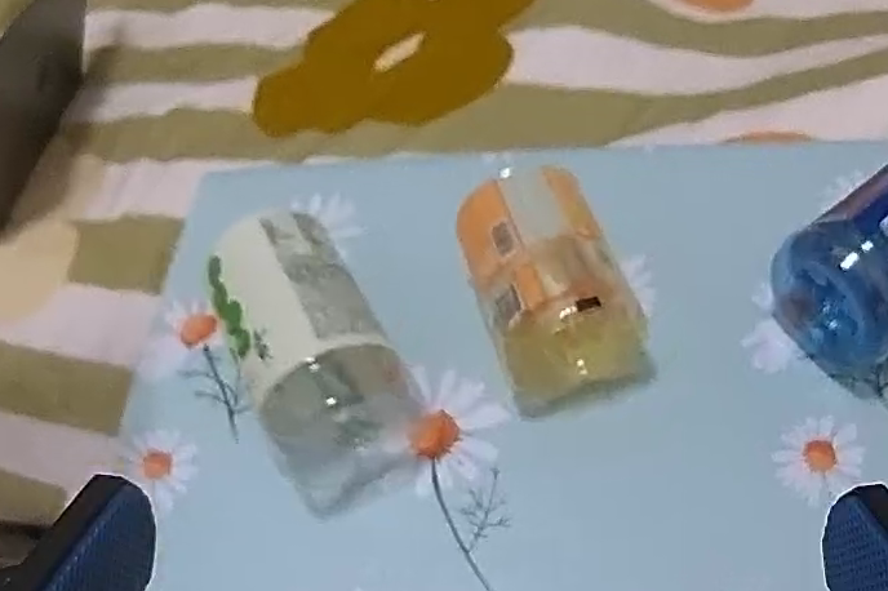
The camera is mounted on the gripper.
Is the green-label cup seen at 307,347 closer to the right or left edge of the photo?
left
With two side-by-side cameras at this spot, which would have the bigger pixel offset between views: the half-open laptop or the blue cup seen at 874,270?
the blue cup
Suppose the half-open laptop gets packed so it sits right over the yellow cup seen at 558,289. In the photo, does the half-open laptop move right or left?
right
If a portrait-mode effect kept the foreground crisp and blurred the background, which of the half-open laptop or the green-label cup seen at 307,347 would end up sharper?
the green-label cup
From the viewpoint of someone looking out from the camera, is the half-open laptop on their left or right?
left
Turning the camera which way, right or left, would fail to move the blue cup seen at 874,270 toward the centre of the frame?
left
